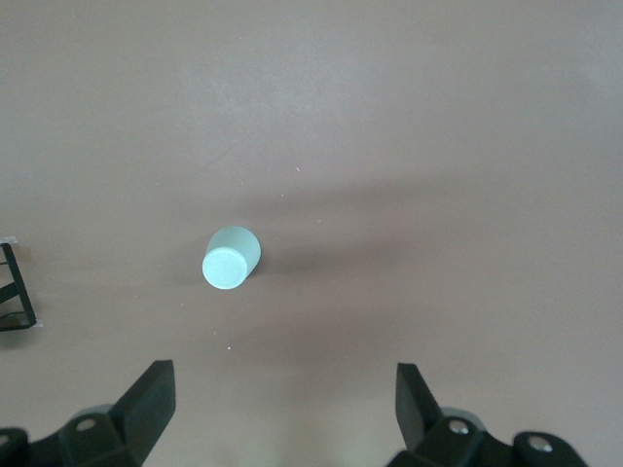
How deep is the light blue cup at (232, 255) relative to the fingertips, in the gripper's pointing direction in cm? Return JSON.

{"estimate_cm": 30.5}

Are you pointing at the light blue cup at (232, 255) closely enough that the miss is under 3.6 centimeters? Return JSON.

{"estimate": false}

